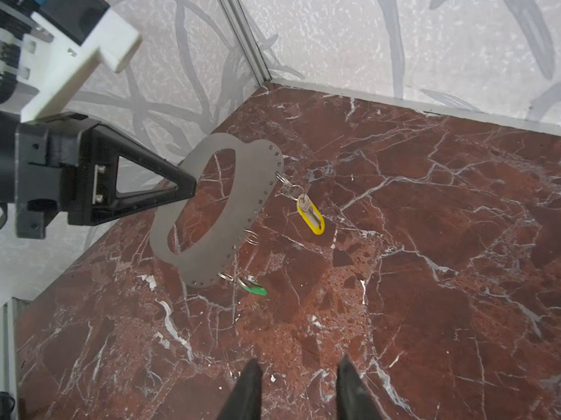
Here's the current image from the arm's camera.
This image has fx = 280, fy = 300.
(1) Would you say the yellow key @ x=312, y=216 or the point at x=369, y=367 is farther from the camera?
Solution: yellow key @ x=312, y=216
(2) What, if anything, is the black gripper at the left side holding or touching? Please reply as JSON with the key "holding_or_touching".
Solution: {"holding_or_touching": "grey flat ring-shaped piece with small holes"}
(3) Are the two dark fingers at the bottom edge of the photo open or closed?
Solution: open, with a gap between them
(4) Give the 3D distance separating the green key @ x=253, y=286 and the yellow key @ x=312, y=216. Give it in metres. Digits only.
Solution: 0.118
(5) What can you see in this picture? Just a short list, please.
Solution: robot grippers, grey flat ring-shaped piece, yellow-topped key, green-topped key, metal hooks, reddish-brown marbled surface, pale patterned wall
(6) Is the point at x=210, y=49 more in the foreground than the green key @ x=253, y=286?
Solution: No
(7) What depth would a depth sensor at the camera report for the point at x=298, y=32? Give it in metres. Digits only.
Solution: 0.585
